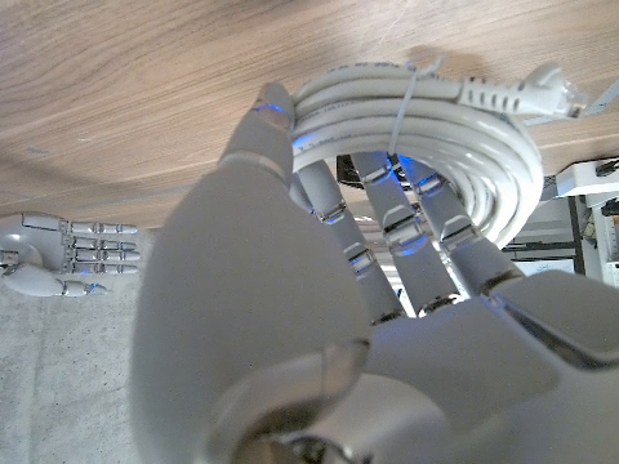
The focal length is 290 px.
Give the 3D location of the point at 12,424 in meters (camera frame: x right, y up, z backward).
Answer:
(-0.770, -0.461, -0.739)

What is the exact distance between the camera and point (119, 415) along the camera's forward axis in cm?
100.1

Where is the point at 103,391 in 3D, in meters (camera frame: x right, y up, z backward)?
(-0.693, -0.496, -0.959)

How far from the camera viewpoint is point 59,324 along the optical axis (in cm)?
86.4

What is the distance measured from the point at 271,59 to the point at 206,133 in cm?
16.5

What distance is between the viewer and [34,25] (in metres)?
0.242

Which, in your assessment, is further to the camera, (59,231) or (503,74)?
(59,231)

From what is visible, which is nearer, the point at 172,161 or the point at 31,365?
the point at 172,161

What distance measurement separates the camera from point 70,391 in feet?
2.843

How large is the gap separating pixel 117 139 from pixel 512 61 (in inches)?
19.31

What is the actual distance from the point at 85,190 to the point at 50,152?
0.176m

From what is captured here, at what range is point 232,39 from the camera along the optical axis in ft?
0.845

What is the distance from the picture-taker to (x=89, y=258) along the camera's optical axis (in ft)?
1.613

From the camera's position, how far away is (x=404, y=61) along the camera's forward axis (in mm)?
283

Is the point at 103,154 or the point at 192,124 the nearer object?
the point at 192,124

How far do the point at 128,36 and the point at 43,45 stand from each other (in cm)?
7.8

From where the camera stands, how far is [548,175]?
23.92 inches
